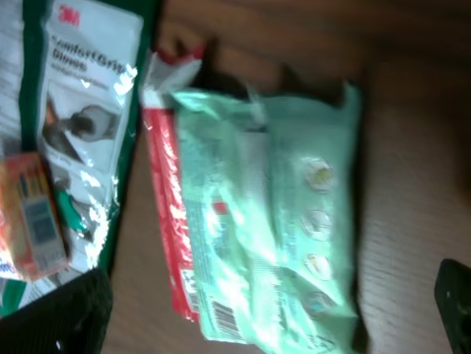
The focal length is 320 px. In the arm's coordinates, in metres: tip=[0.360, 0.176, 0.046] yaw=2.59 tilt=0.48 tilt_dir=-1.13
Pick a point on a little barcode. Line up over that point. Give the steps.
Little barcode: pixel (38, 216)
Spot straight below the gripper: (300, 251)
Offset right in the image ≈ -0.161 m
Offset up in the image ≈ -0.007 m, after correcting for the viewing angle (in raw pixels, the point is above the landing spot)
Image right, in the arm's axes = (cos(yaw), sin(yaw)) = (cos(2.59), sin(2.59)) = (-0.852, 0.524)
Image up, in the arm's axes = (-sin(yaw), cos(yaw)) = (-0.524, -0.852)
Move = offset right × image right + offset up × image up = -0.161 × (-0.852, 0.524) + (-0.007) × (-0.524, -0.852) = (0.141, -0.078) m
New position = tip + move = (0.360, 0.176) + (0.141, -0.078) = (0.501, 0.098) m
Distance to move = √(0.141² + (-0.078)²) = 0.161 m
Lined up before moving (within 0.02 m)? 0.161 ≥ 0.02, so no
